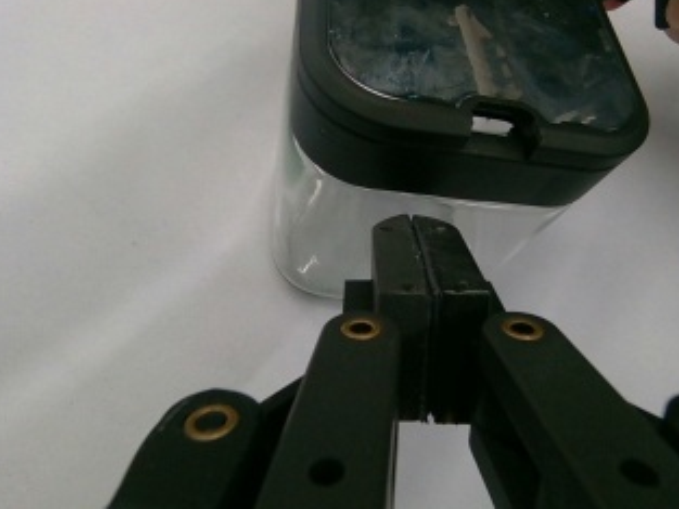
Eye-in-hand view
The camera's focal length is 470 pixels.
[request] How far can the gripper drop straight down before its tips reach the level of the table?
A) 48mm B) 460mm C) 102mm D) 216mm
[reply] A)
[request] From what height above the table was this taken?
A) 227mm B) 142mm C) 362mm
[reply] B)
